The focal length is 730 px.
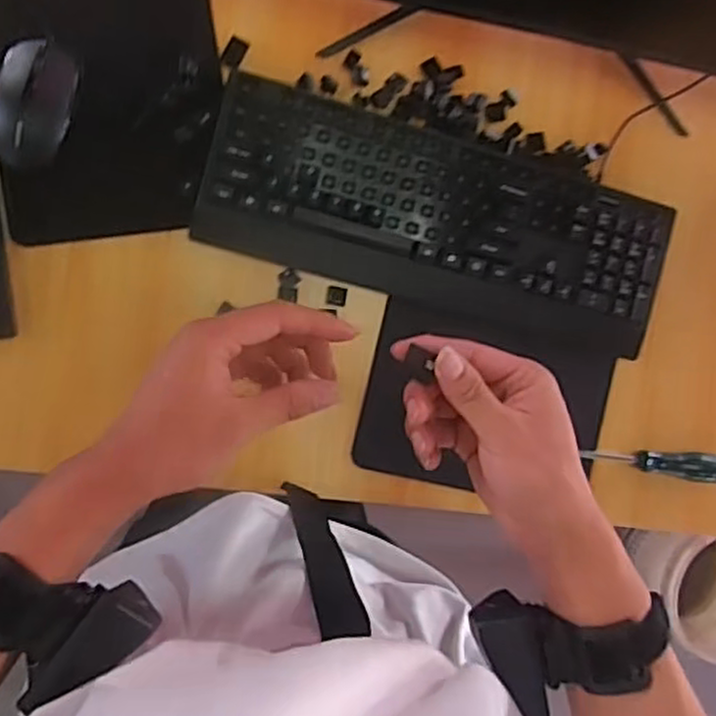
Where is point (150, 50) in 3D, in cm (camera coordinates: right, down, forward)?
(-17.9, -26.5, 63.3)

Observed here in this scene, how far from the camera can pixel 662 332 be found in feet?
2.39

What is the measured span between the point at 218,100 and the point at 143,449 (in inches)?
15.49

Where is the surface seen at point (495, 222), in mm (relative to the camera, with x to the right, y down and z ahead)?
(127, -125, 678)

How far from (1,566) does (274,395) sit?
0.14 metres

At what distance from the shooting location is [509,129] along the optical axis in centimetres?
69.3

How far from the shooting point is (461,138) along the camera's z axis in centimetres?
68.4

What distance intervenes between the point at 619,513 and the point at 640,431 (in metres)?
0.09

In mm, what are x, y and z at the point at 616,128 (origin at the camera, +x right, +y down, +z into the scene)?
(249, -221, 708)

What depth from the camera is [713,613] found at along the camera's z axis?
1.40 m

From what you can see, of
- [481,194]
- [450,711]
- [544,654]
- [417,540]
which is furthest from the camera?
[417,540]

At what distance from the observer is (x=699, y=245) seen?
2.438 ft

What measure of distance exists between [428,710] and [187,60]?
548mm

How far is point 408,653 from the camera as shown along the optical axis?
363 mm

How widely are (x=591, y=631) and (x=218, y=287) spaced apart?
0.42 meters

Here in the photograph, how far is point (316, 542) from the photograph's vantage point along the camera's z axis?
1.701 ft

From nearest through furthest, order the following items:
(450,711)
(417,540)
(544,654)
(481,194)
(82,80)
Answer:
(450,711) → (544,654) → (82,80) → (481,194) → (417,540)

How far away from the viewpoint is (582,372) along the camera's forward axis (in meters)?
0.71

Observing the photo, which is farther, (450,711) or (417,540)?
(417,540)

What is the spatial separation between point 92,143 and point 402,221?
0.28m

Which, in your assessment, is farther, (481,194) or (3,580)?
(481,194)

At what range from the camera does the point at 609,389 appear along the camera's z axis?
0.72m

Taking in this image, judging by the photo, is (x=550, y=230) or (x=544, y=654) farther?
(x=550, y=230)
